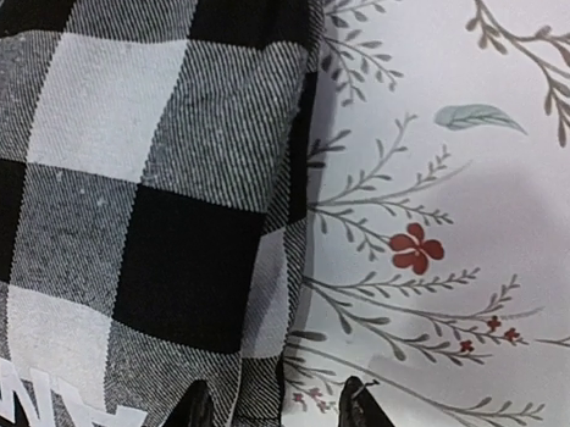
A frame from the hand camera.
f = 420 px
**Question:** Find the distance between point 64,325 and the camera. Give it in centimeters.
**Answer:** 10.5 cm

**Question:** Please report the distance between the lens and point 210,99. Give it in centimeters.
**Answer:** 9.4 cm

**Question:** what is distance of point 122,83 to the camera
Give it in centimeters.
**Answer:** 9.8 cm

**Question:** From where this photo was taken, how far away is point 370,331? Give it in centimeters.
**Answer:** 11.6 cm

**Question:** Give the 3D distance separating point 122,83 and point 64,325. Give it in centimeters.
**Answer:** 6.9 cm

